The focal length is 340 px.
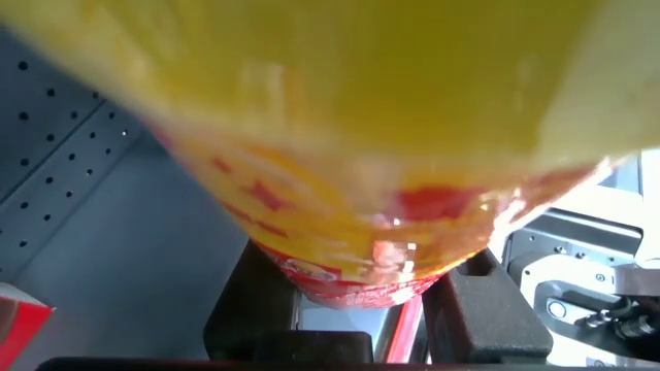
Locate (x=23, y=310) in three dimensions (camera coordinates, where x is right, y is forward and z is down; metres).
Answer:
(-0.210, 0.229, 0.083)

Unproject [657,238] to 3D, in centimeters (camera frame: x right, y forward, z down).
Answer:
(37.1, 37.8, 5.5)

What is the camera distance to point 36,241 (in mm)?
258

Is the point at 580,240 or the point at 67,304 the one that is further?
the point at 580,240

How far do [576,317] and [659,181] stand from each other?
208 mm

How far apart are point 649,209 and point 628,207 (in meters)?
0.021

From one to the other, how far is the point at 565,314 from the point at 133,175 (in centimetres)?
46.3

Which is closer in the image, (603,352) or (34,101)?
(34,101)

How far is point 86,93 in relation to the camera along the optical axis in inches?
10.68

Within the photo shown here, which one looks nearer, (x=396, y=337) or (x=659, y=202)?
(x=396, y=337)

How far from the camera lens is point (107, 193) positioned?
0.295 m

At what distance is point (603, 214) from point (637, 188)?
0.064 metres

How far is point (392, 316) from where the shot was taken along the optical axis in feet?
0.795

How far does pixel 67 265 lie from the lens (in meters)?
0.260

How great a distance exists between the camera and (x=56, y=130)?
0.841 ft

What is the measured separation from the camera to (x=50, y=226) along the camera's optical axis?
0.265m

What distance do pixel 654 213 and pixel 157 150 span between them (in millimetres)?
554

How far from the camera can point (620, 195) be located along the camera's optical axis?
0.403 metres

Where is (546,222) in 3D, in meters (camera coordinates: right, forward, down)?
(0.266, 0.411, 0.039)

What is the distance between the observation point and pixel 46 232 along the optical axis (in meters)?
0.264

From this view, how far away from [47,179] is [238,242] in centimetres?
15.6
